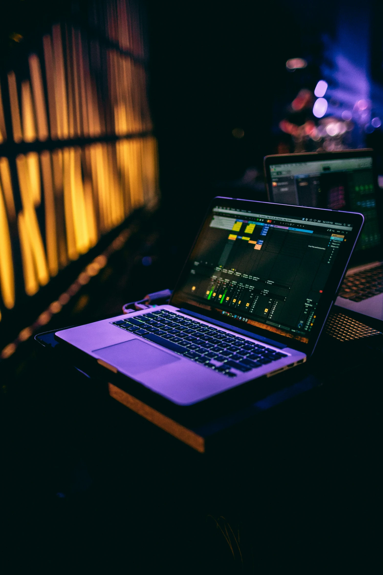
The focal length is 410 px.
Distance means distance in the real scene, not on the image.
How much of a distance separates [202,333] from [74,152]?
2.88m

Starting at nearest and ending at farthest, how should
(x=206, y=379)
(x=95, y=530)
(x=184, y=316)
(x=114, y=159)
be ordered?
(x=206, y=379) → (x=184, y=316) → (x=95, y=530) → (x=114, y=159)

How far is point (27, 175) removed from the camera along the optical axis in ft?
8.11

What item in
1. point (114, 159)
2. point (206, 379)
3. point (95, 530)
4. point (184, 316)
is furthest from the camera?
point (114, 159)

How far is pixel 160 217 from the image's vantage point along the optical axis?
6.27m

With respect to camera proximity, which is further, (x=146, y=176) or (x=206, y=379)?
(x=146, y=176)

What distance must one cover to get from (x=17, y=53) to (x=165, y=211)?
3891 millimetres

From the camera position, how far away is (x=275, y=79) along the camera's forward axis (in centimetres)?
591

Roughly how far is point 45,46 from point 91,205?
52.7 inches

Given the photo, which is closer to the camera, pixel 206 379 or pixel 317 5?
pixel 206 379

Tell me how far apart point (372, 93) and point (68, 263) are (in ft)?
17.6

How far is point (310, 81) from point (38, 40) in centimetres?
441

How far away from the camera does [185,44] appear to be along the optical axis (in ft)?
18.5

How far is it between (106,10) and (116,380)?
450 centimetres

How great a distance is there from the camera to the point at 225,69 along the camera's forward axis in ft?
18.2

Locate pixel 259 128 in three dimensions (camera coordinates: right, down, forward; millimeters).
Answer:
(919, -2159, 5602)

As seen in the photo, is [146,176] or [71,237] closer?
[71,237]

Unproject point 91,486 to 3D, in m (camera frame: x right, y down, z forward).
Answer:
(-0.28, 0.55, 1.14)

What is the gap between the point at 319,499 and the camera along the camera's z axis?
0.77 metres

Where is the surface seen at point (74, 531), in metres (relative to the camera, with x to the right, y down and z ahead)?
(-0.33, 0.69, 1.16)

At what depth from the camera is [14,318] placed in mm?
2311

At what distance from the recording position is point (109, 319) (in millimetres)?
892

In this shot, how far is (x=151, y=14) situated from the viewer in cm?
570
